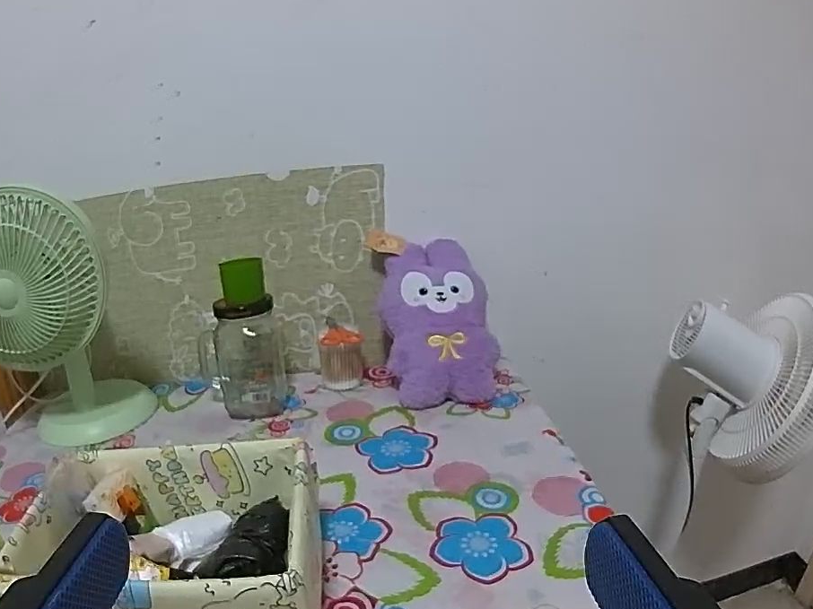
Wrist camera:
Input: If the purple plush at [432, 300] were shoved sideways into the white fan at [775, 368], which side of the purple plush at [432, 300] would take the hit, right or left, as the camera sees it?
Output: right
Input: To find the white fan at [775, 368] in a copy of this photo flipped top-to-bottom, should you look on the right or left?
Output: right
